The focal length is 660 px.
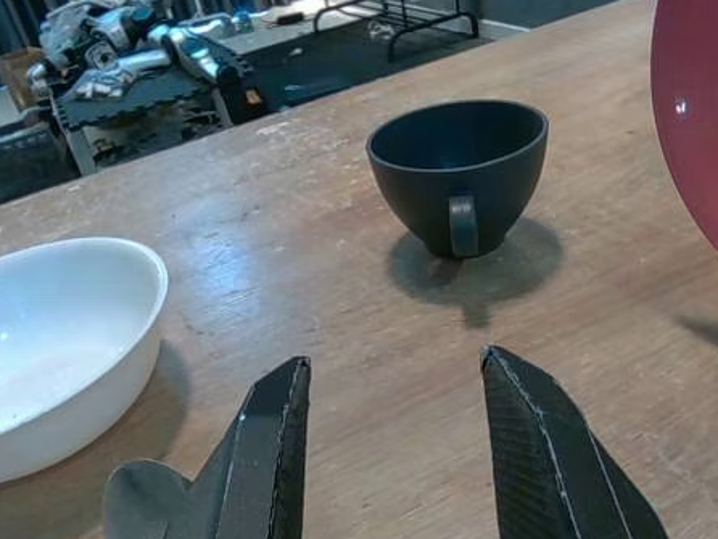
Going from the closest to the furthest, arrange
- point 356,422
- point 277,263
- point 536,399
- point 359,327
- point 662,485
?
point 536,399 → point 662,485 → point 356,422 → point 359,327 → point 277,263

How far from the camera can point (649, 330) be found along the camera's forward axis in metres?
0.279

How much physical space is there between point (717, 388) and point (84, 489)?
24.5 centimetres

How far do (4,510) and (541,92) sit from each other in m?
0.472

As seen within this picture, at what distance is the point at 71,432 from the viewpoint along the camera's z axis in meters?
0.245

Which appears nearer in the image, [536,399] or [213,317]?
[536,399]

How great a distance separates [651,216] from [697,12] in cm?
11.8

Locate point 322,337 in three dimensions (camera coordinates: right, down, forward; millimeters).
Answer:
(-17, 32, 313)

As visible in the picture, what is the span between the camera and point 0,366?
1.043 ft

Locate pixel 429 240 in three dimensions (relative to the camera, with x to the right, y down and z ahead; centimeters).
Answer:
(3.6, -1.5, 34.0)

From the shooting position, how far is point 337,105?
604 mm

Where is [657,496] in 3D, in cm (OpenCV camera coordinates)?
(9.7, 7.4, 21.3)

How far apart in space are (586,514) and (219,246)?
360mm

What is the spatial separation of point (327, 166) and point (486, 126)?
15.1cm

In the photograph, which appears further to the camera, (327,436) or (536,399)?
(327,436)

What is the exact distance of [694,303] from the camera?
0.947 feet

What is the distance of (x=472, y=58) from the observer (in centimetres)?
65.6

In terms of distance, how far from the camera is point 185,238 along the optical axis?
42.8 centimetres

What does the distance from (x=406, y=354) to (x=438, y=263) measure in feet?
0.251

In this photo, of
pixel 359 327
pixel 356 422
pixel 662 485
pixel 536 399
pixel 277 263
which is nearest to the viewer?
pixel 536 399

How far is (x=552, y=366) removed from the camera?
0.271 metres

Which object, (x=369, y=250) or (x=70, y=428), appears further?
(x=369, y=250)

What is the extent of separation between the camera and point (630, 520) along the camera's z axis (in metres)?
0.071
